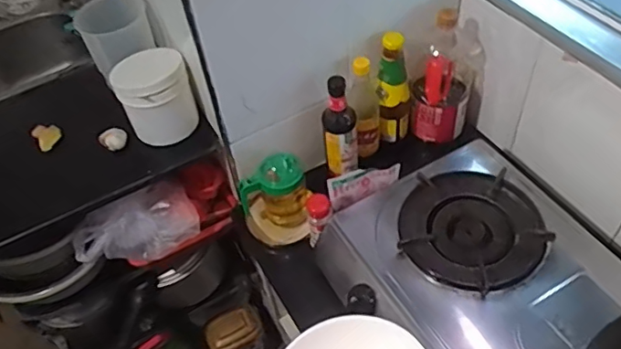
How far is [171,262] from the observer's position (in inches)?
48.80

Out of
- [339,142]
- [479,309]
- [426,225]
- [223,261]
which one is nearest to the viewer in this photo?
[479,309]

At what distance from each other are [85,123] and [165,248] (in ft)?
0.962

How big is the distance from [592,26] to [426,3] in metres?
0.291

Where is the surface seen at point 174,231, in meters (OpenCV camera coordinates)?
(-0.265, 0.111, 1.081)

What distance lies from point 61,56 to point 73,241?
520 millimetres

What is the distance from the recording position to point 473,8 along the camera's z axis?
3.401 feet

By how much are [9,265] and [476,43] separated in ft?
3.235

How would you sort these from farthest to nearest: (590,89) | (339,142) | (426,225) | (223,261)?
(223,261)
(590,89)
(339,142)
(426,225)

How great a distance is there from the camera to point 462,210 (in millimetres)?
935

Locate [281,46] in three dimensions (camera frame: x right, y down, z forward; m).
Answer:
(-0.053, -0.238, 1.026)

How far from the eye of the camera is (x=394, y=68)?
40.45 inches

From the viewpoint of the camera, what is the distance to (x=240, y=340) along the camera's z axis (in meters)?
1.494

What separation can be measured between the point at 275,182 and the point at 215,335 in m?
0.657

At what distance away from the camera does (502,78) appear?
3.450ft

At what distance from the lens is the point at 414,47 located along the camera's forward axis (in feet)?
3.563

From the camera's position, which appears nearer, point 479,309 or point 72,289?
point 479,309

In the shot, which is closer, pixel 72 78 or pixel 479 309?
pixel 479 309

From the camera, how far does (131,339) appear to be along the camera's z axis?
132.1cm

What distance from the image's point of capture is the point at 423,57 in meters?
1.087

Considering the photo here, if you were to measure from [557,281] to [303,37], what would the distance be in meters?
0.597

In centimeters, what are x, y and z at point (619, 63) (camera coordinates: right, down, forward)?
(47.0, -16.9, 84.2)

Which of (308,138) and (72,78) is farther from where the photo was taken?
(72,78)
